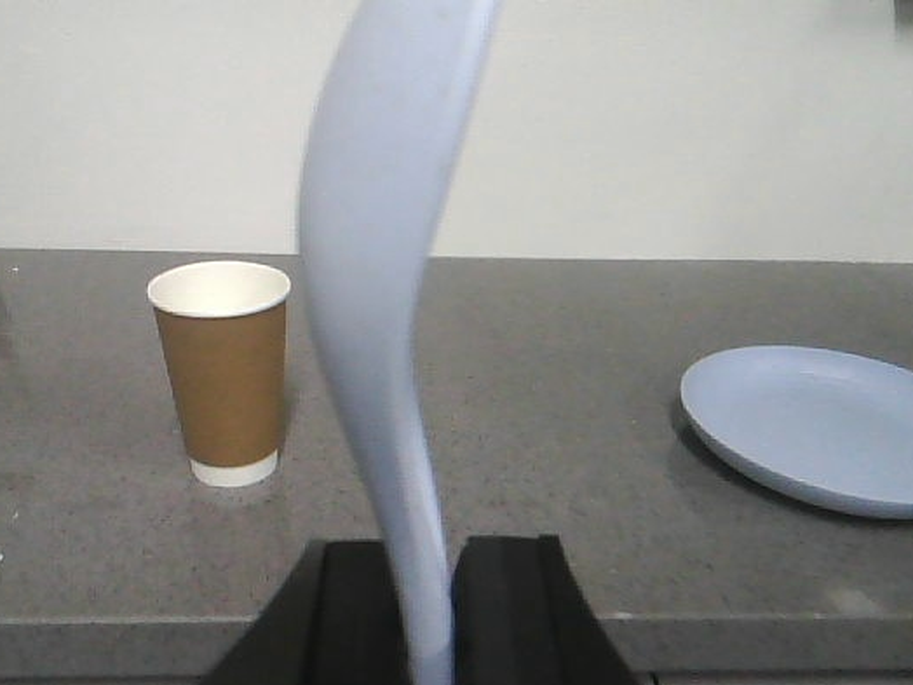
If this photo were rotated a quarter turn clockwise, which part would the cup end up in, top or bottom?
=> Top.
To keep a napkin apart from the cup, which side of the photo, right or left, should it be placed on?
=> Right.
